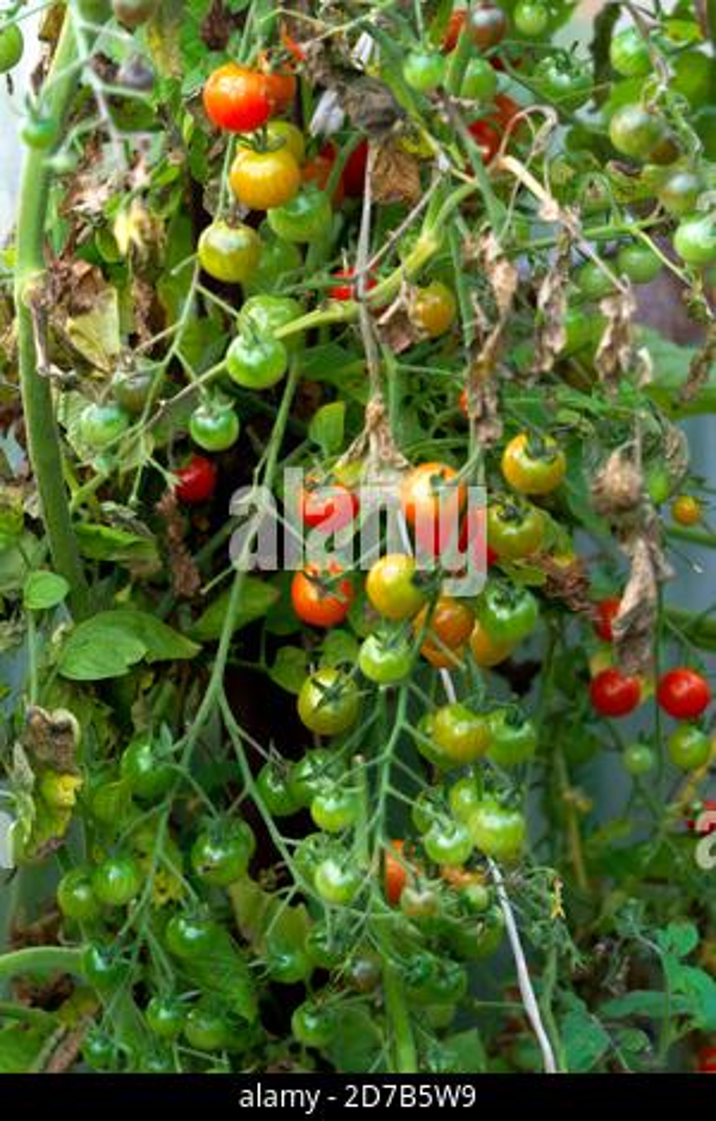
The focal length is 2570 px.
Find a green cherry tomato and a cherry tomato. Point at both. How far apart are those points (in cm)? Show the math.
Green cherry tomato: at (328, 702), depth ≈ 98.3 cm
Cherry tomato: at (266, 177), depth ≈ 94.6 cm
Difference across the image ≈ 19.6 cm
Depth difference = 98.3 - 94.6 = 3.7 cm
Straight-line distance = √(difference across the image² + depth difference²) = √(19.6² + 3.7²) = 19.9 cm
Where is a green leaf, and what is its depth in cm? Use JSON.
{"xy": [120, 645], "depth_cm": 105.9}
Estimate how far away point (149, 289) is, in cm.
107.9
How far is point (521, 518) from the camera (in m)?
0.953
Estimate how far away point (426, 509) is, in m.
0.909
